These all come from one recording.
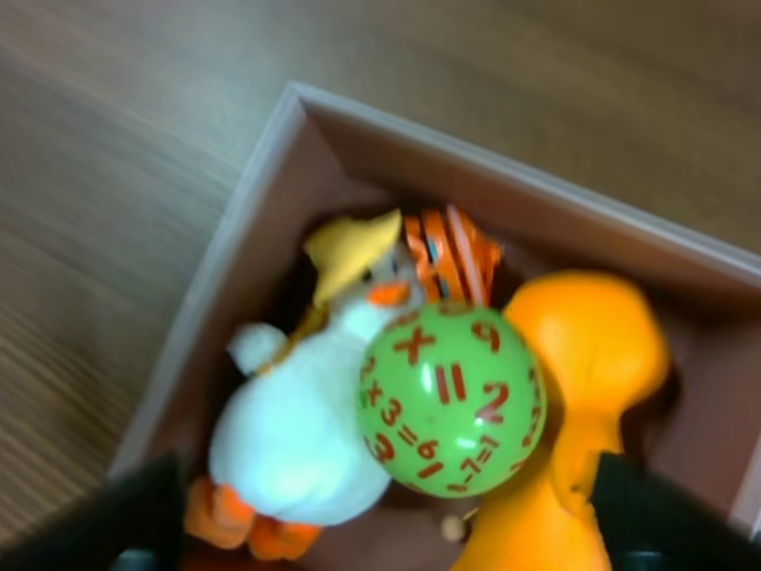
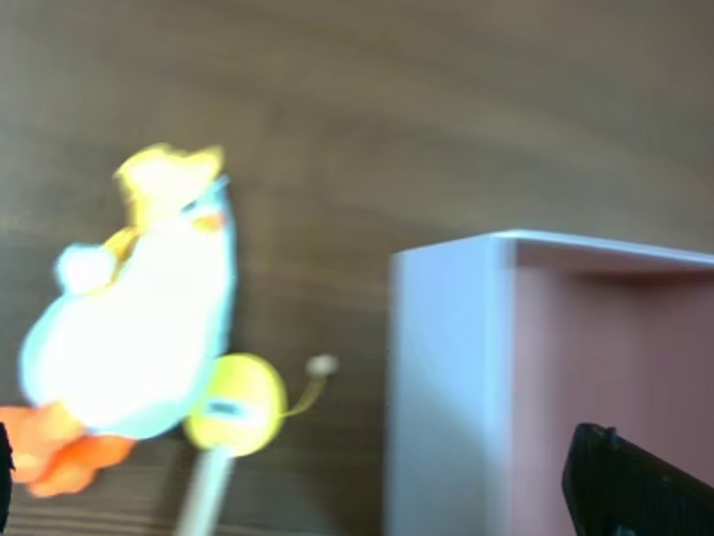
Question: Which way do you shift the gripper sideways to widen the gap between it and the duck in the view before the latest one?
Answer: Left.

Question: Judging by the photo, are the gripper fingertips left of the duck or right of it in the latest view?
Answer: Right.

